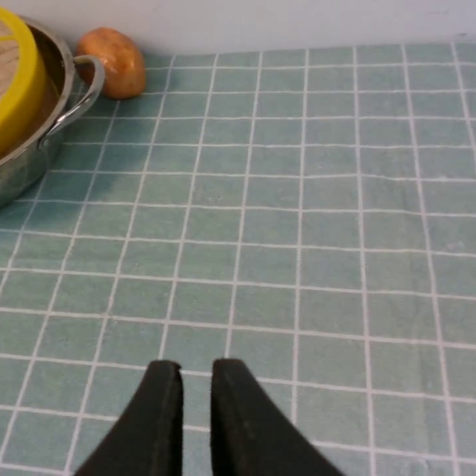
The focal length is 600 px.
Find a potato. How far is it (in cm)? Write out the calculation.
Pixel: (103, 43)
Endpoints: (94, 29), (135, 95)
Span in the image = sqrt((135 - 94)**2 + (95 - 29)**2) = 78 px
Physical span ~ 8.0 cm
Depth = focal length * physical span / span in the image = 600 * 8.0 / 78 = 61.5 cm
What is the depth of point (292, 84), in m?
0.609
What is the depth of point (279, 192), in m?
0.520
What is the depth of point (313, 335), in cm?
42.9
